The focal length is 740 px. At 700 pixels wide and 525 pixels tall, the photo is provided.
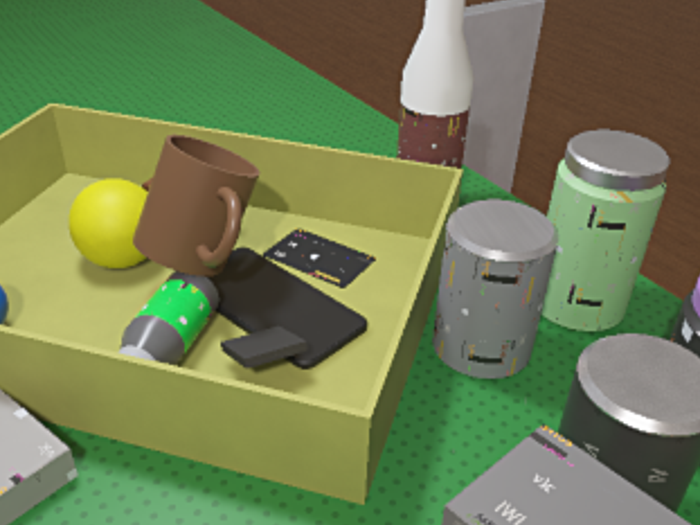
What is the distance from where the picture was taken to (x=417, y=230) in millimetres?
673

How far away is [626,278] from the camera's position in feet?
1.791

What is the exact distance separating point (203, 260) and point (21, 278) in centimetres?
18.8

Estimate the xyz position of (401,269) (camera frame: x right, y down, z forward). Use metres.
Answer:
(0.045, 0.006, 0.634)

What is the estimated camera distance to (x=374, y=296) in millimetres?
602

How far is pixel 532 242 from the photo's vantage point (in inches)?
18.81

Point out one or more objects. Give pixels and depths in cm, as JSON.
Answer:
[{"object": "ball", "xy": [106, 221], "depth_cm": 57.6}, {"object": "bottle", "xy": [172, 318], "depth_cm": 51.0}]

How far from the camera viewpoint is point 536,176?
2754 millimetres

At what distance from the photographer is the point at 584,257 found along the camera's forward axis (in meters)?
0.535

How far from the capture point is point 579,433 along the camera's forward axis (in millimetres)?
384

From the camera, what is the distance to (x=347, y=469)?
1.391 ft

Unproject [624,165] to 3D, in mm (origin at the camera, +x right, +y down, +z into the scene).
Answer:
(186, -65, 504)
